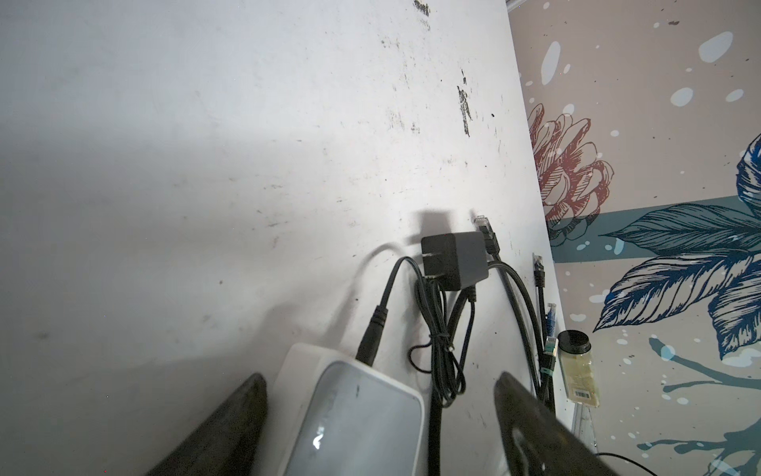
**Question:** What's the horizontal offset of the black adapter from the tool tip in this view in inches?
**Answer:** 1.9in to the right.

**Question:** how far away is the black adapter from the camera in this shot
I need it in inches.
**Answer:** Around 6.7in.

